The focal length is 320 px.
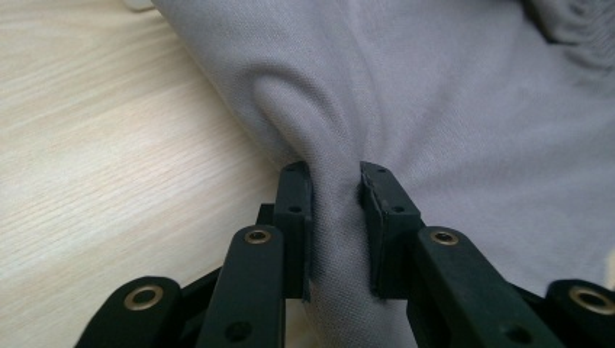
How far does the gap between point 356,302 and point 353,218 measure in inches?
0.91

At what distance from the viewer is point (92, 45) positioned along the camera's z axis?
0.153 meters

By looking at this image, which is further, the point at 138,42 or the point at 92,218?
the point at 138,42

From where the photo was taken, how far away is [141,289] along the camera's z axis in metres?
0.058

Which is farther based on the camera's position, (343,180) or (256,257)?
(343,180)

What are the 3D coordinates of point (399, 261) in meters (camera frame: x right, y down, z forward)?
(0.023, 0.022, 0.080)

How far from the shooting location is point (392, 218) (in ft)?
0.253

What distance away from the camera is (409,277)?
0.256 ft

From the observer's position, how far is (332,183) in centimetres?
9.3

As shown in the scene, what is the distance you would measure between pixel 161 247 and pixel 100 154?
0.049 metres

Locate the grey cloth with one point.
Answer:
(435, 93)

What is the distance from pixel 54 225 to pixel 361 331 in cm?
11.7

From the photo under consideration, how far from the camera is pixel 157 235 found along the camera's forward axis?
12.2 cm

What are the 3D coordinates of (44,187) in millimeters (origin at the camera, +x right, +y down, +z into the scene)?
(-103, 5, 122)

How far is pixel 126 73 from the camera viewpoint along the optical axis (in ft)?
0.491

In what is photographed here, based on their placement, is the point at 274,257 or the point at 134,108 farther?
the point at 134,108

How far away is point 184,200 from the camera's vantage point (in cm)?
12.9

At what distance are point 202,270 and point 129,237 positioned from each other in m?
0.031
